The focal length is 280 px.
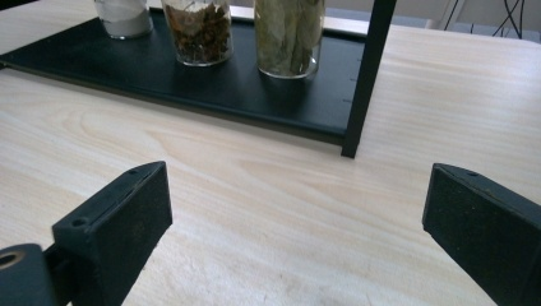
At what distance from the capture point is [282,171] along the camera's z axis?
0.19 metres

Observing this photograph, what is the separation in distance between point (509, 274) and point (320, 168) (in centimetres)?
13.3

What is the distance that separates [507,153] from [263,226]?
0.19 meters

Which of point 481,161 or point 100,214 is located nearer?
point 100,214

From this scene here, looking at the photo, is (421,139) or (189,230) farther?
(421,139)

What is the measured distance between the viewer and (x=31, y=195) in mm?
178

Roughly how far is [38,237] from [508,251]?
8.27 inches

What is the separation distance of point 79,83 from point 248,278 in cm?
27.0

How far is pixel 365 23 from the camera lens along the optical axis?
41.7 centimetres

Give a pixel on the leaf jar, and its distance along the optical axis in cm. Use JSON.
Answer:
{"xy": [290, 36], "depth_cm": 24.2}

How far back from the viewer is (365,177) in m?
0.19

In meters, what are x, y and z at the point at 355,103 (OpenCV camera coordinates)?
(0.053, -0.031, 0.172)

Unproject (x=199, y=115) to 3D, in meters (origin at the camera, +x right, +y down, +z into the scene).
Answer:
(-0.061, -0.033, 0.242)

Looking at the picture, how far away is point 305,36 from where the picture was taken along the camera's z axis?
9.66 inches

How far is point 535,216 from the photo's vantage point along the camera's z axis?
0.202 ft

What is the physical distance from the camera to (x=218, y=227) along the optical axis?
6.36 inches

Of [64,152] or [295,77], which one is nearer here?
[64,152]

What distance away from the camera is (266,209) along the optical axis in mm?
170
